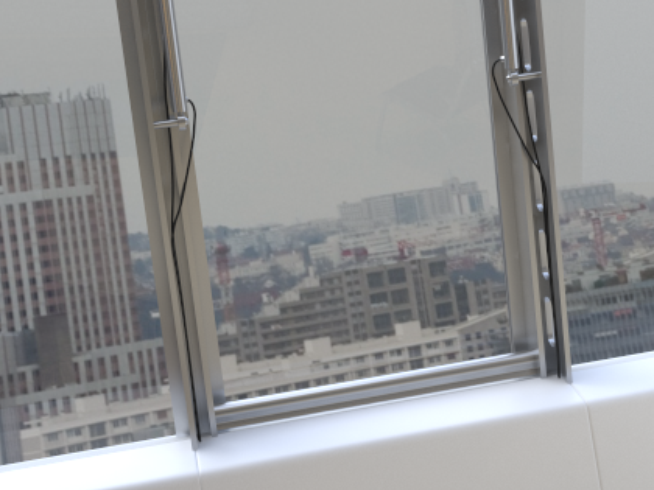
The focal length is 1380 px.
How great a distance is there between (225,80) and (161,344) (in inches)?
44.0

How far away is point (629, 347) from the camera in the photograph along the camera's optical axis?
19.9ft

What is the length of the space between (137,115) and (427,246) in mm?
1322

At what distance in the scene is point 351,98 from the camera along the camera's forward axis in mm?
5623

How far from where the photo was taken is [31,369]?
5699 millimetres

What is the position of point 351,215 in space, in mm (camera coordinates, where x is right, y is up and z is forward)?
(102, 124, 5740)

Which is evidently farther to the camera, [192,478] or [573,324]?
[573,324]

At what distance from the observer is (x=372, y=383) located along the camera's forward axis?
18.9 feet

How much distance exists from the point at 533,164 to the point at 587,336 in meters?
0.85

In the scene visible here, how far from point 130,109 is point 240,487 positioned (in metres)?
1.53

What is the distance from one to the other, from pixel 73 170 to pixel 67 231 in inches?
9.7

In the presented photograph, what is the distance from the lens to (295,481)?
5.38 meters

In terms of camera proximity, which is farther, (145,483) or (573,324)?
(573,324)

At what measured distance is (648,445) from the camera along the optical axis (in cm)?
553

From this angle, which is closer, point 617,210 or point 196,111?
point 196,111

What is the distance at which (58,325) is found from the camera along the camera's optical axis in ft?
18.6

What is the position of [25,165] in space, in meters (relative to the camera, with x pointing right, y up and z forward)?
(-1.18, 0.32, 5.50)

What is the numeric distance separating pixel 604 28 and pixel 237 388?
215cm

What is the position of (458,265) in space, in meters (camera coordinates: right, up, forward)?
(0.56, -0.08, 5.86)

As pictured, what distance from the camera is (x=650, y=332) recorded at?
19.9ft

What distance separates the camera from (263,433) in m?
5.61
